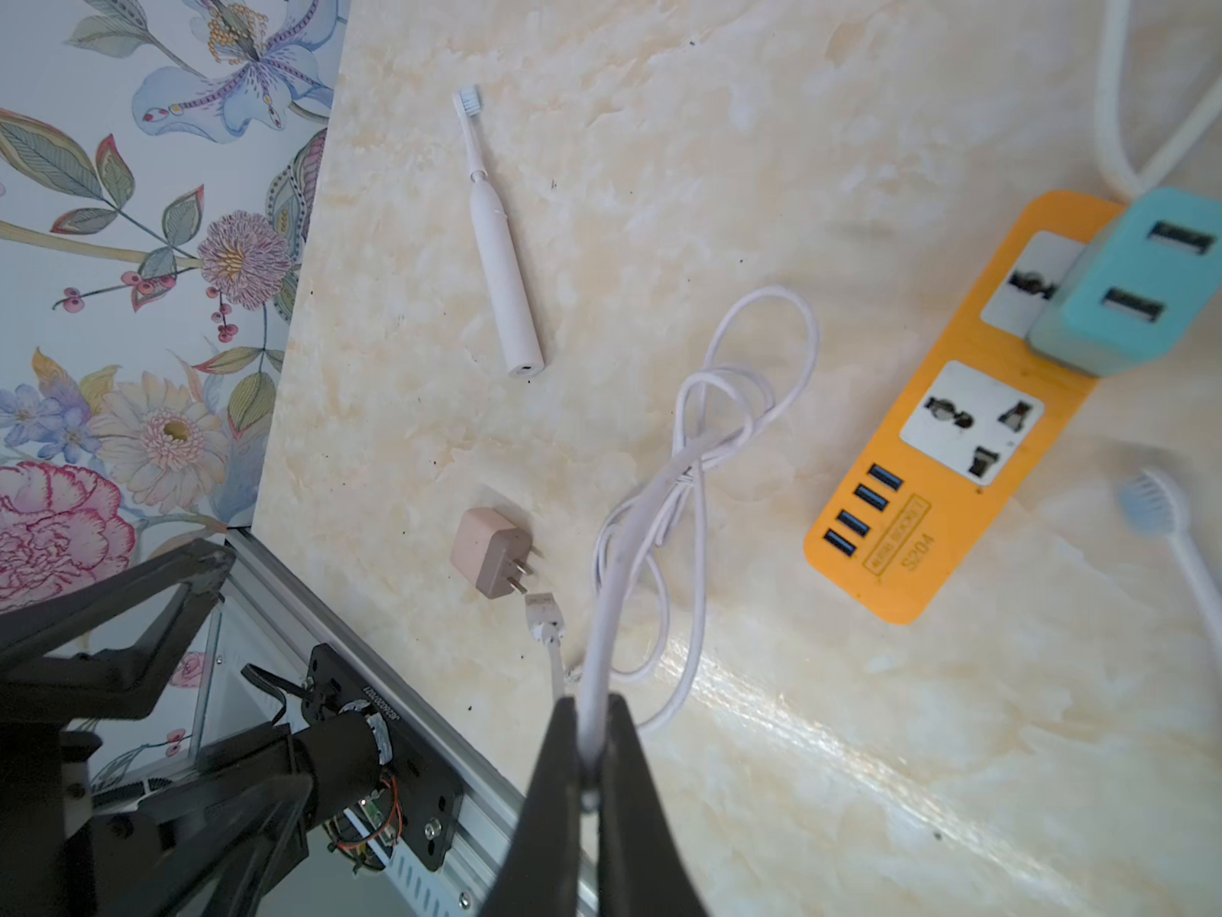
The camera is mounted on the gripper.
Relative to the camera, what is the 3D location of the small grey-brown two-prong plug? Give three values in m along the axes x right, y up, z backward.
(-0.063, -0.063, -0.330)

Using a camera-centered coordinate system with x right, y up, z backward, where is the teal adapter, in m?
(0.153, 0.043, -0.138)

pos of the orange power strip relative to cam, x right, y up, z backward, in m
(0.148, 0.011, -0.191)

